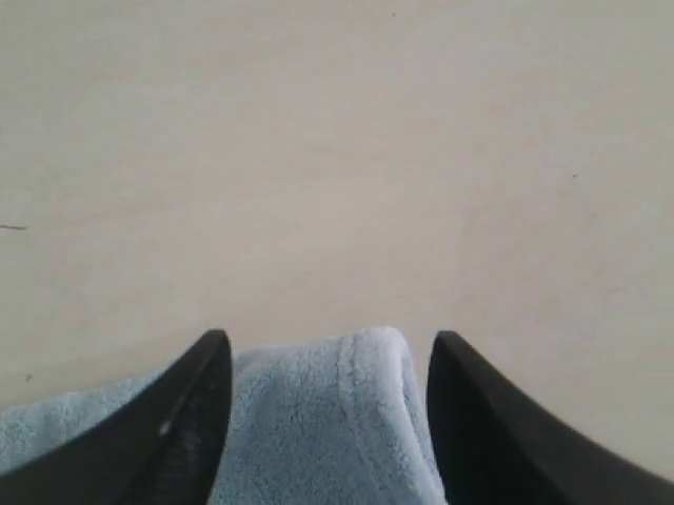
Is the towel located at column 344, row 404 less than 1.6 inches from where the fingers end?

no

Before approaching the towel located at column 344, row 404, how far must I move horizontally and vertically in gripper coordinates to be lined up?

right by 0.2 inches / down by 1.8 inches

